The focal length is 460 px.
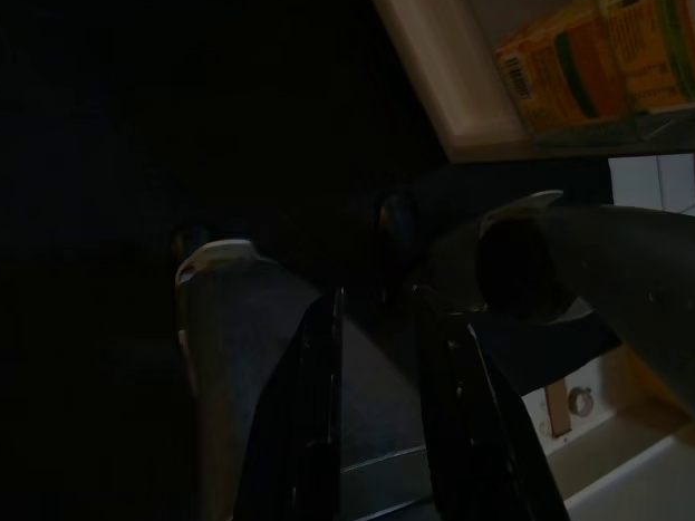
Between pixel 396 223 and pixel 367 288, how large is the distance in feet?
0.345

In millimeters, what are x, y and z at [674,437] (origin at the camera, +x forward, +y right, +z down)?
(796, 580, 315)

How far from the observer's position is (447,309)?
94mm

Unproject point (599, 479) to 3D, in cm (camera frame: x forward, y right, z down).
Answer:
(75.4, 42.3, 36.7)

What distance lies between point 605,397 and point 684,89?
2.508ft

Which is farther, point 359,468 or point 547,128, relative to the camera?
point 547,128

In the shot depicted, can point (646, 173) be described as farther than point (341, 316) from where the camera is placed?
Yes

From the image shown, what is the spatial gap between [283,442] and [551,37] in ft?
1.119

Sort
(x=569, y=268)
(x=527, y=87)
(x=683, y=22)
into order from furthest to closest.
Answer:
(x=527, y=87)
(x=569, y=268)
(x=683, y=22)

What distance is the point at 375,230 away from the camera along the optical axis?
66.8 cm

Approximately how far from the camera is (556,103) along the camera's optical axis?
1.138ft

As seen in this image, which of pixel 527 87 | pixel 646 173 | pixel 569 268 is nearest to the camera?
pixel 569 268

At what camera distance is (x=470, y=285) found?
1.503 ft

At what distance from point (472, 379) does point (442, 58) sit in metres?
0.550

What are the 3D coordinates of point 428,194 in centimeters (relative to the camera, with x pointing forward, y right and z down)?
(68.2, 12.2, -9.9)

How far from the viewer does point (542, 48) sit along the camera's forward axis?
1.066 feet

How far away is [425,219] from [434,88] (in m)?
0.190

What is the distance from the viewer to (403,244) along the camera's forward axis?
684 mm

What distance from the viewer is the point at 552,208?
13.22 inches

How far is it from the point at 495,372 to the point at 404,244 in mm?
608

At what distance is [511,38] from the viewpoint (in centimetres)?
35.6

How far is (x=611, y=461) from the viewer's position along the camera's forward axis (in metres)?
0.776

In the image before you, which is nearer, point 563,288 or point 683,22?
point 683,22
